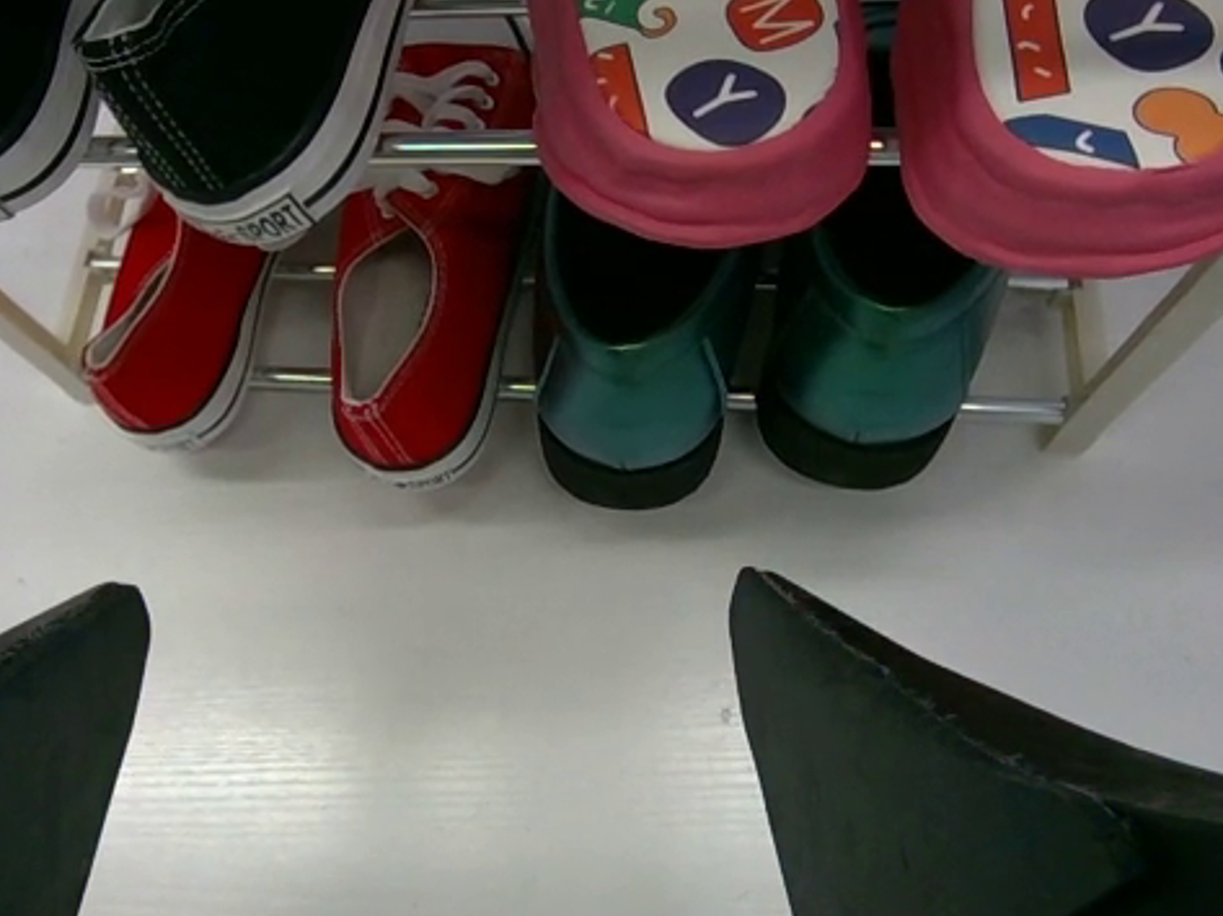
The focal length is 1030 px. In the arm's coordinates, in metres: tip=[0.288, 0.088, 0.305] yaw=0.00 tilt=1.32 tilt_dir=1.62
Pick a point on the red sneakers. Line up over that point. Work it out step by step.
Red sneakers: pixel (427, 335)
Where the gripper would land: (586, 821)
Error right in the picture ~ -0.042 m
Error up in the picture ~ 0.161 m
Picture right, in the arm's axes = (cos(yaw), sin(yaw)) = (cos(0.00), sin(0.00)) = (1.000, 0.000)
Picture up, in the arm's axes = (-sin(yaw), cos(yaw)) = (0.000, 1.000)
Move = error right * picture right + error up * picture up = -0.042 * (1.000, 0.000) + 0.161 * (0.000, 1.000) = (-0.042, 0.161) m
Target = tip + move = (0.288, 0.088) + (-0.042, 0.161) = (0.246, 0.249) m
Distance to move = sqrt((-0.042)**2 + 0.161**2) = 0.166 m
Already lined up (within 0.02 m)? 0.166 >= 0.02, so no
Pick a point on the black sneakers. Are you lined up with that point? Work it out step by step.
Black sneakers: pixel (270, 34)
Where the gripper would land: (586, 821)
Error right in the picture ~ -0.048 m
Error up in the picture ~ 0.155 m
Picture right, in the arm's axes = (cos(yaw), sin(yaw)) = (cos(0.00), sin(0.00)) = (1.000, 0.000)
Picture up, in the arm's axes = (-sin(yaw), cos(yaw)) = (0.000, 1.000)
Move = error right * picture right + error up * picture up = -0.048 * (1.000, 0.000) + 0.155 * (0.000, 1.000) = (-0.048, 0.155) m
Target = tip + move = (0.288, 0.088) + (-0.048, 0.155) = (0.240, 0.243) m
Distance to move = sqrt((-0.048)**2 + 0.155**2) = 0.162 m
Lined up (within 0.02 m)? 0.162 >= 0.02, so no
